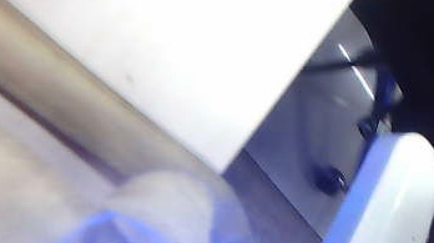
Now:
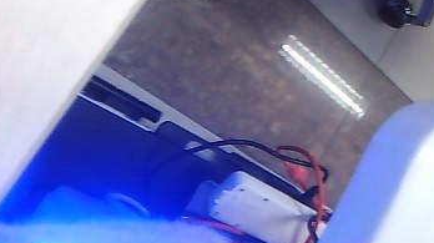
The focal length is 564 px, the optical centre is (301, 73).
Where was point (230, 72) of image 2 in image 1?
hidden
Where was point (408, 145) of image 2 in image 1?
[390, 144]
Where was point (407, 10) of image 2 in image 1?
[339, 179]
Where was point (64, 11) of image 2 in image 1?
[300, 40]
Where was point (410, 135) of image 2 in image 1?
[391, 140]
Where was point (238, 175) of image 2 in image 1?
out of view
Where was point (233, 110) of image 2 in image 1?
out of view
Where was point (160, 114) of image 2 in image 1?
out of view
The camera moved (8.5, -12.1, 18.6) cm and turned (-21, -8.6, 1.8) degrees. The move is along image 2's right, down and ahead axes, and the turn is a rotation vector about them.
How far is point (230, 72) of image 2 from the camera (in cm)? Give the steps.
Same point in image 1: hidden, so can't triangulate
Estimated depth ≈ 99.8 cm
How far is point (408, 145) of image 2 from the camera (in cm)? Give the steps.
Same point in image 1: (390, 144)
Lens distortion: small
Corrected for the turn = (390, 144) rotated by (21, 8.6, -1.8) degrees = (483, -72)
Parallax in y = -72 - 145 = -217 px
Pixels from centre = -72 - 73 = -145 px
Depth = (focal length * move down - pixels from centre * move ahead) / parallax = (564 * (-12.1) - (-145) * 18.6) / (-217) = (-6824.4 - (-2697)) / (-217) = -4127.4 / (-217) = 19.0 cm
